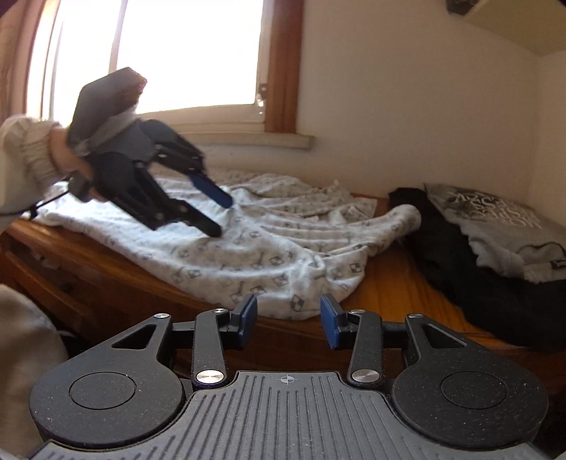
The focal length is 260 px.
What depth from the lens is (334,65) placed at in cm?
46.2

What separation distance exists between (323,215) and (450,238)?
0.597ft

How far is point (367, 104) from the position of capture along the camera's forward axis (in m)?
0.478

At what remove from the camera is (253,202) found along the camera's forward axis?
40.5cm

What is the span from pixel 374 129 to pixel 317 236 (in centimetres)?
33.7

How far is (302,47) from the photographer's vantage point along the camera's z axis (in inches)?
18.17

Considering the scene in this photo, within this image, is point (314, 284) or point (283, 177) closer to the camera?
point (314, 284)

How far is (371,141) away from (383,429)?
54.5 cm

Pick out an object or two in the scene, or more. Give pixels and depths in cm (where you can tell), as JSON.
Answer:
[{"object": "light sleeve", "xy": [24, 155]}, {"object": "wooden tabletop", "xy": [392, 283], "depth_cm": 22.7}, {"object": "grey printed shirt", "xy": [502, 226], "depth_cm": 27.9}]

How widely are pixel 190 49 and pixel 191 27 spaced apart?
8.5 centimetres

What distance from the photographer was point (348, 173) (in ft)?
1.783

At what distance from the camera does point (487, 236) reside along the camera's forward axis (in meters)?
0.237

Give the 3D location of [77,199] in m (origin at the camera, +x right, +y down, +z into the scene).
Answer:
(-0.251, -0.044, 0.238)

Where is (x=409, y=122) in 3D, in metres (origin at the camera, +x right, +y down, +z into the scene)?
(0.252, -0.235, 0.467)

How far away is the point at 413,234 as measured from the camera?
29.2 cm

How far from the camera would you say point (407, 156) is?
0.494 meters

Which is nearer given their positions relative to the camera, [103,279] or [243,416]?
[243,416]
